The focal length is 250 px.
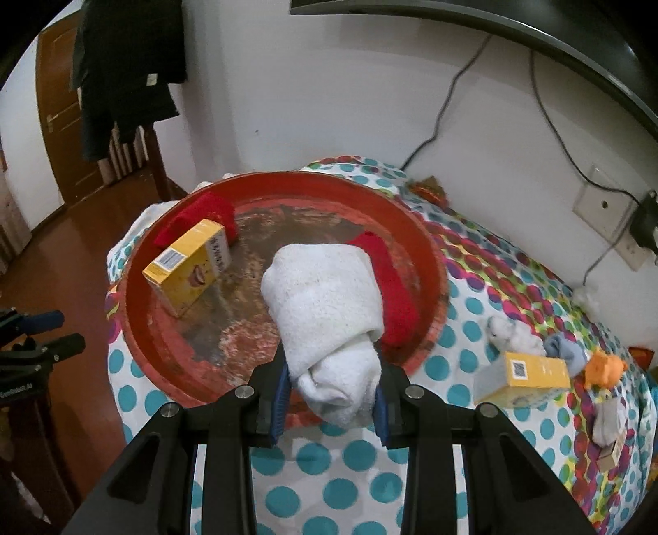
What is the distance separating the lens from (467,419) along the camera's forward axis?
0.06m

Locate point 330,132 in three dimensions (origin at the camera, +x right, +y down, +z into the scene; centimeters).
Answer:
(0.4, -30.5, 46.5)

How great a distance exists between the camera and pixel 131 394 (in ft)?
0.49

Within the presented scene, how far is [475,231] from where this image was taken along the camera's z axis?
13.48 inches

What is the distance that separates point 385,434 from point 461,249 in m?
0.31

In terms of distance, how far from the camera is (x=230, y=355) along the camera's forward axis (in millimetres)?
190

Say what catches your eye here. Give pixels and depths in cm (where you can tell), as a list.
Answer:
- socket (605, 202)
- yellow box (185, 268): 19.5 cm
- round red tray (432, 264): 23.9 cm
- rolled white towel (329, 296): 9.9 cm

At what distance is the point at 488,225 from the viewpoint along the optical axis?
353mm

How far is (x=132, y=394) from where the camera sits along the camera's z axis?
0.494 ft

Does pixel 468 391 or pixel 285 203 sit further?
pixel 285 203

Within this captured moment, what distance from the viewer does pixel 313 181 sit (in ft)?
1.12

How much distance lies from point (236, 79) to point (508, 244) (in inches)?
31.13

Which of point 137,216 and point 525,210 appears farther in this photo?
point 137,216

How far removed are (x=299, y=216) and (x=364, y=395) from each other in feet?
0.90

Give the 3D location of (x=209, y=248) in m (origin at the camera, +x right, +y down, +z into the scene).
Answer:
(-0.110, -0.029, 0.215)

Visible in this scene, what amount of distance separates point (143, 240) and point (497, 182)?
480 mm

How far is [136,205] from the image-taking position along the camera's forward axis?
139.5 cm

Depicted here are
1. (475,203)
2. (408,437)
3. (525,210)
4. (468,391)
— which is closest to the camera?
(408,437)
